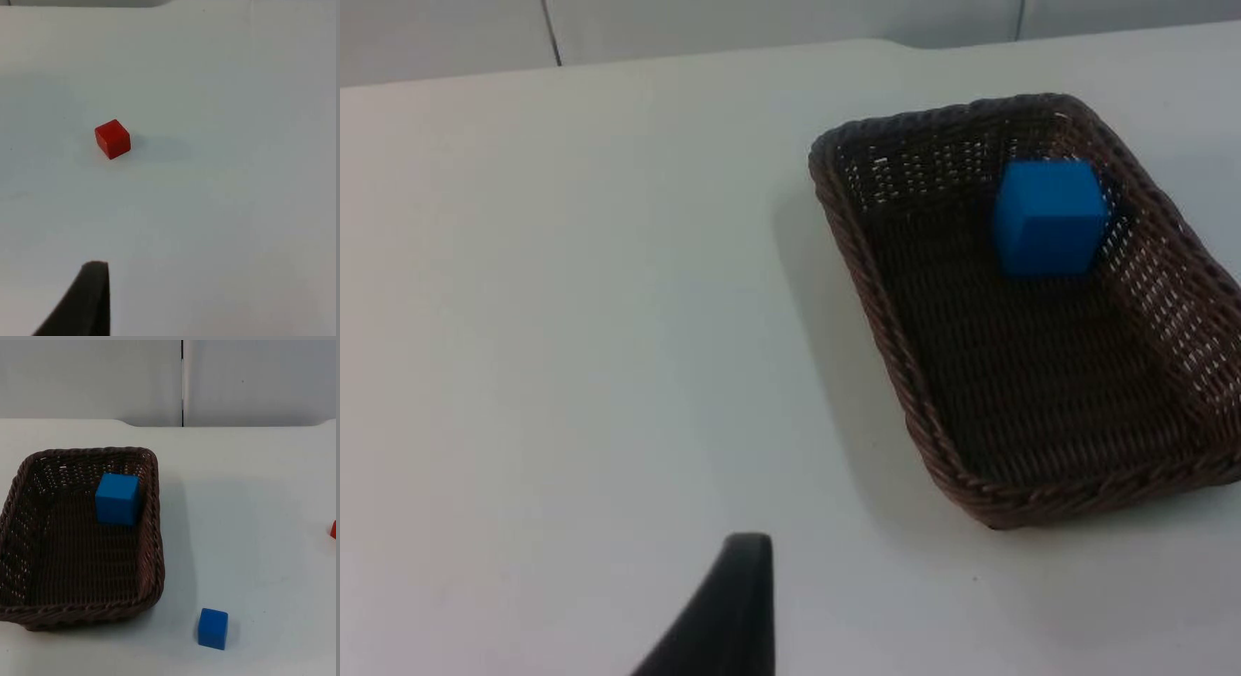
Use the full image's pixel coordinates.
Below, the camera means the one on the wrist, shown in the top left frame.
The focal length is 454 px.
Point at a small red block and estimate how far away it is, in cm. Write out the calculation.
Location: (112, 139)
Endpoints: (106, 123), (121, 155)
Apparent size = √((121 - 106)² + (155 - 123)²) = 35 px
Actual size ≈ 4.0 cm
Distance = focal length × actual size / apparent size = 454 × 4.0 / 35 = 51.9 cm
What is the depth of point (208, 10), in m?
0.698
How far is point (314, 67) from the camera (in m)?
0.597
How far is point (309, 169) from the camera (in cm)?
48.8
